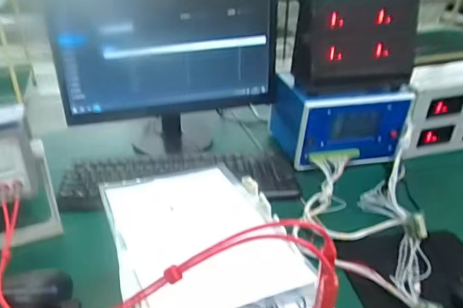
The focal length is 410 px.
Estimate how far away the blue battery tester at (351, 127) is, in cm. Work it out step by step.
Edges: (270, 109), (411, 108)
Physical size ≈ 27.9 cm
Apparent size = √((411 − 270)² + (109 − 108)²) = 141 px
Distance from the camera = focal length × physical size / apparent size = 410 × 27.9 / 141 = 81.1 cm
